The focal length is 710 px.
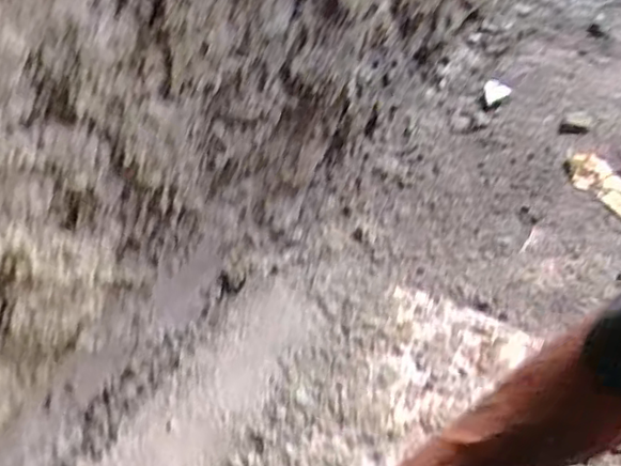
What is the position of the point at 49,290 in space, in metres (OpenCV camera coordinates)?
(-0.239, 0.052, 0.661)

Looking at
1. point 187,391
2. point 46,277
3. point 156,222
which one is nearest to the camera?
point 46,277

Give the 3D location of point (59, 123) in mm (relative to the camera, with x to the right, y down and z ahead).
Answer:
(-212, -92, 608)

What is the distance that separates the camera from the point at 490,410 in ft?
1.803

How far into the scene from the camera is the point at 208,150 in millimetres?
814

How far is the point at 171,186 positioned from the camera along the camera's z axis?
2.586 feet

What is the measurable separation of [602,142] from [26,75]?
0.954 m

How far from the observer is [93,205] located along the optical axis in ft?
2.235

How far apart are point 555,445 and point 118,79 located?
1.553 ft

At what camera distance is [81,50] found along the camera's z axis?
591mm

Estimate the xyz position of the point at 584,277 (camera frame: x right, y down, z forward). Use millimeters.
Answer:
(391, 63, 1009)

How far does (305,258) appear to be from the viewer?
40.68 inches

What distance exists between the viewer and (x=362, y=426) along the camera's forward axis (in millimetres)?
852

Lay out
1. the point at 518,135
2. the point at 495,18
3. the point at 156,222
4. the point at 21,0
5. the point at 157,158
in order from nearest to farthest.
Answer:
1. the point at 21,0
2. the point at 157,158
3. the point at 156,222
4. the point at 518,135
5. the point at 495,18

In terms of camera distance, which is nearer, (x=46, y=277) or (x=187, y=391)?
(x=46, y=277)

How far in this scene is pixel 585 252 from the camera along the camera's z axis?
40.77 inches

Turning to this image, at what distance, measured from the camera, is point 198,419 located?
87.6cm

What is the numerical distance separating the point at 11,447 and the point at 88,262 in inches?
8.81

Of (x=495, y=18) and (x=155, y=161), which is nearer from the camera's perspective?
(x=155, y=161)

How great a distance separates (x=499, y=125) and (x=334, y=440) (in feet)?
2.151

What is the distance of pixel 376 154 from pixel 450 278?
10.80 inches

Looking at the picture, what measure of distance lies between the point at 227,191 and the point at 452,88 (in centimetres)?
57.6

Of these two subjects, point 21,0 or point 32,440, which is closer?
point 21,0
